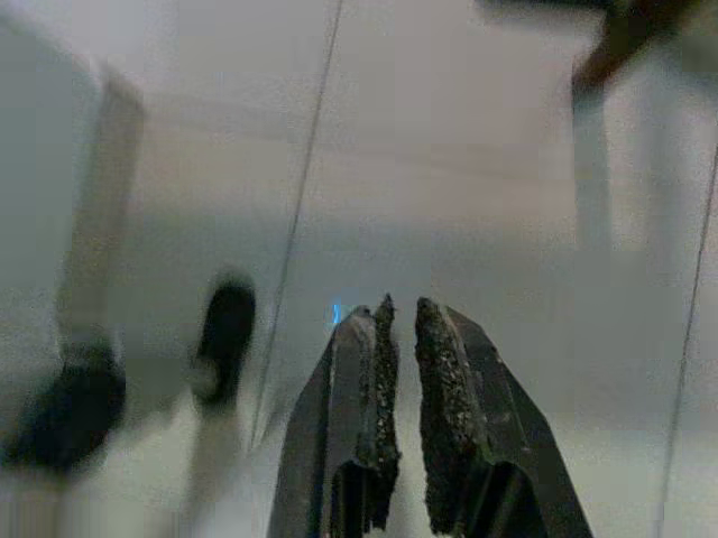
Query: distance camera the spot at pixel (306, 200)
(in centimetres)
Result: 67.3cm
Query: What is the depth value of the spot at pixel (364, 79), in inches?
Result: 26.5in
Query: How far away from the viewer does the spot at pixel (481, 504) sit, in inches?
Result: 2.8in
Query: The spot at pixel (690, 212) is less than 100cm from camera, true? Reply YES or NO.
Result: YES
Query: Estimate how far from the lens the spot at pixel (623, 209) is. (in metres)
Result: 0.660m
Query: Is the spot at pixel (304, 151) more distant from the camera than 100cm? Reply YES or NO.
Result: NO
